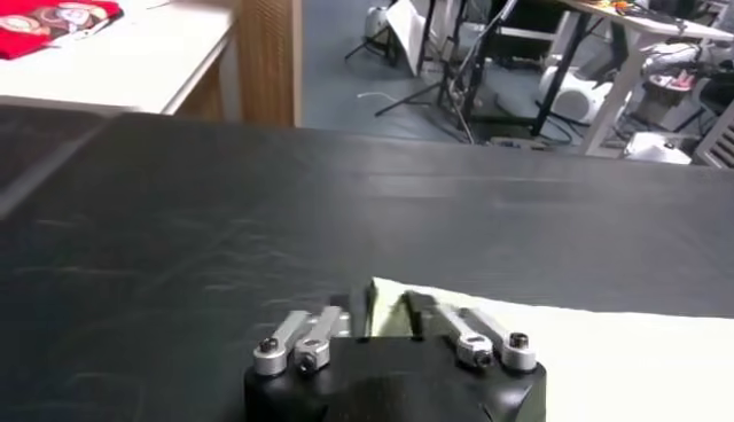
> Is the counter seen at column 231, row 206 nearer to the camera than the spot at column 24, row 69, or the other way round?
the counter seen at column 231, row 206
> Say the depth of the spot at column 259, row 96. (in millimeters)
899 mm
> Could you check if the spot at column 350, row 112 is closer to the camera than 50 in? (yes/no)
no
